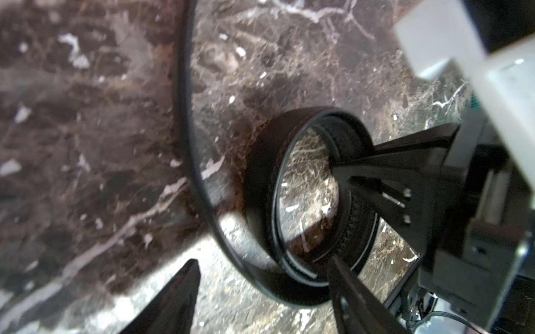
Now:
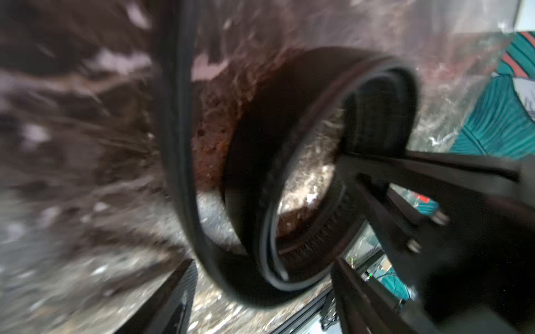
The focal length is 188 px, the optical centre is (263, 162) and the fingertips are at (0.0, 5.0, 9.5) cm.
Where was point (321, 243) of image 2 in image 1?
[347, 242]
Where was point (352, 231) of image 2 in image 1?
[370, 223]
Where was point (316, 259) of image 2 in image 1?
[347, 256]
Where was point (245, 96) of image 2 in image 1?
[241, 167]
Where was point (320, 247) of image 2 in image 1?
[347, 245]
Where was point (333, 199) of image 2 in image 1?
[346, 201]
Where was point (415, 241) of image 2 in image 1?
[406, 215]
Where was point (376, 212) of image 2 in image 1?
[376, 202]
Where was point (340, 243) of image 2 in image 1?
[363, 237]
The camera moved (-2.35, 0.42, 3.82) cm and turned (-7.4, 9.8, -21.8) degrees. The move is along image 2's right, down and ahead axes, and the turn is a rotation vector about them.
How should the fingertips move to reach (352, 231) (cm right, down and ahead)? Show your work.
Same point in image 1: (370, 223)
Lens distortion: small
Without the rotation = (370, 223) rotated by (7.4, -9.8, 21.8) degrees = (306, 220)
Disparity in x = 306 - 352 = -46 px
Pixels from centre = 306 - 263 = 43 px
Depth = (focal length * move right - pixels from centre * move ahead) / disparity = (188 * (-2.35) - 43 * 3.82) / (-46) = (-441.8 - 164.26) / (-46) = -606.06 / (-46) = 13.2 cm
Right of the camera ≈ 6.3 cm
Down from the camera ≈ 4.6 cm
From the fingertips = (right, down, depth) - fingertips = (6.3, 4.6, 13.2) - (0.0, 5.0, 9.5) = (6.3, -0.4, 3.7) cm
Would the fingertips close on that exact spot? no
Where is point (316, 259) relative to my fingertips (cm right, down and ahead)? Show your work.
Same point in image 1: (347, 256)
Lens distortion: small
Without the rotation = (347, 256) rotated by (7.4, -9.8, 21.8) degrees = (276, 240)
Disparity in x = 276 - 316 = -40 px
Pixels from centre = 276 - 263 = 13 px
Depth = (focal length * move right - pixels from centre * move ahead) / disparity = (188 * (-2.35) - 13 * 3.82) / (-40) = (-441.8 - 49.66) / (-40) = -491.46 / (-40) = 12.3 cm
Right of the camera ≈ 3.5 cm
Down from the camera ≈ 5.9 cm
From the fingertips = (right, down, depth) - fingertips = (3.5, 5.9, 12.3) - (0.0, 5.0, 9.5) = (3.5, 0.9, 2.8) cm
Would the fingertips close on that exact spot? no
